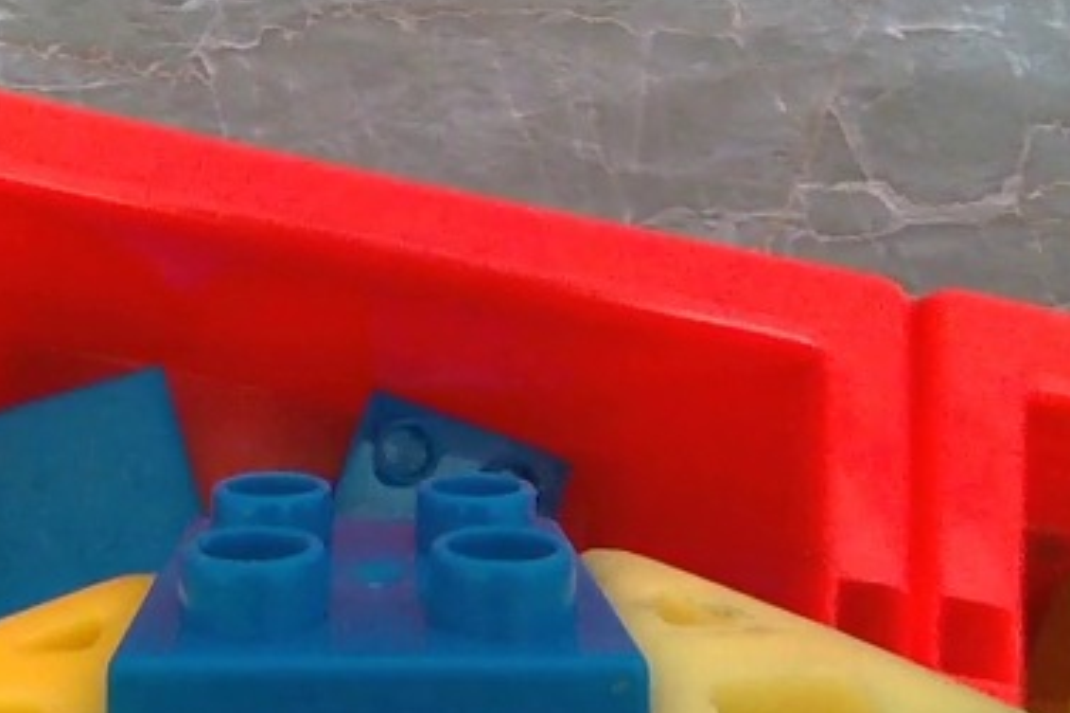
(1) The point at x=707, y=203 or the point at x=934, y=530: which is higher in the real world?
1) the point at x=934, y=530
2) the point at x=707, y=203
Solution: 1
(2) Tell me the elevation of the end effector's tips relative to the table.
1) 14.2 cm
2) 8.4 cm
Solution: 2
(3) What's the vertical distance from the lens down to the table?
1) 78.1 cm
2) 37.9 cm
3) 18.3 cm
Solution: 3
